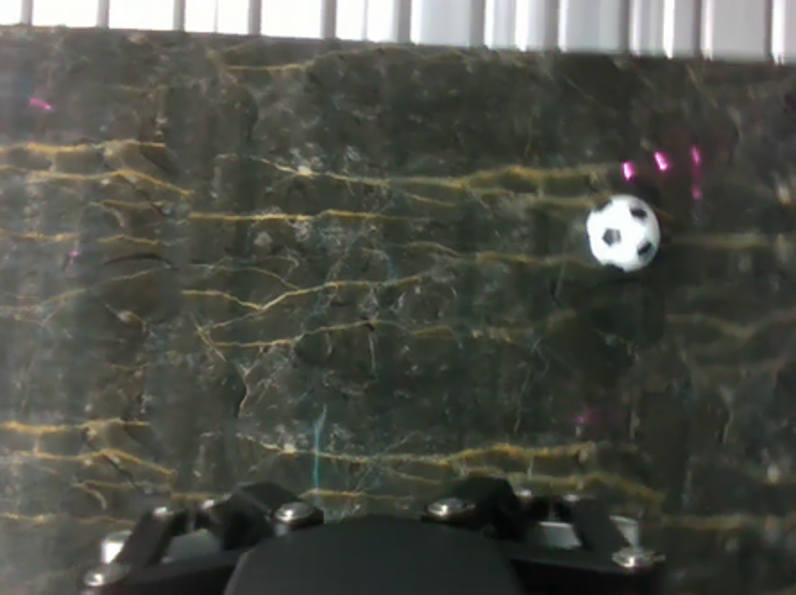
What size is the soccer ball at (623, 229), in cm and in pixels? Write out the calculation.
Physical span ≈ 3.8 cm
Opposite edges: (623, 195), (623, 270)
Apparent span = 270 - 195 = 75 px
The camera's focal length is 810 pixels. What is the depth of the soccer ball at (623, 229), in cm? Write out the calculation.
Distance from the camera = focal length * physical span / apparent span = 810 * 3.8 / 75 = 41.0 cm
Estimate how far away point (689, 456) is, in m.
0.431
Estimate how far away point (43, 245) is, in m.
0.422
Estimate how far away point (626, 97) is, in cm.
43.5
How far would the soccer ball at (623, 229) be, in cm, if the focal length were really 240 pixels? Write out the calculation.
Distance from the camera = focal length * physical span / apparent span = 240 * 3.8 / 75 = 12.2 cm
